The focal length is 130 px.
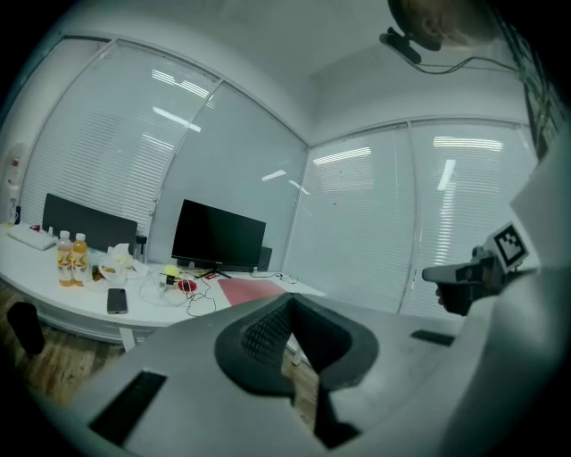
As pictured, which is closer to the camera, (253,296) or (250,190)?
(253,296)

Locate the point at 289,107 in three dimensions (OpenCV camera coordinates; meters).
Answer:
(0.024, -1.500, 1.350)

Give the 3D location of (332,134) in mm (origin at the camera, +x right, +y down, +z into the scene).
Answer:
(552, -1155, 1424)

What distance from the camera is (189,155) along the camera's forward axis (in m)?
0.787

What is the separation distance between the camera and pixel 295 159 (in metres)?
1.502

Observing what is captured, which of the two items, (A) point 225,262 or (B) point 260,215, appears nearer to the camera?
(A) point 225,262

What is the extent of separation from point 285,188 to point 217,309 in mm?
1259

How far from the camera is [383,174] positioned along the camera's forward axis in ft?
3.115

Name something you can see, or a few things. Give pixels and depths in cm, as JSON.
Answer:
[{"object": "black monitor", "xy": [218, 236], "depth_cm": 84.5}]

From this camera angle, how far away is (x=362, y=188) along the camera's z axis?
1059 millimetres

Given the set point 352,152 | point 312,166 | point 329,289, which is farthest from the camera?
point 312,166

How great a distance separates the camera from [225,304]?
0.568 m

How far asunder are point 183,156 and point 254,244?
2.793 ft

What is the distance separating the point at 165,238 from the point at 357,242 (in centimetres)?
142.2

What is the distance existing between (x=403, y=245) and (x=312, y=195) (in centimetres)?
98.5

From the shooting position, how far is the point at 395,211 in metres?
0.844

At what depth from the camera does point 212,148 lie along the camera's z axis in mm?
891

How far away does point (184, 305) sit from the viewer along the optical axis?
0.444 metres
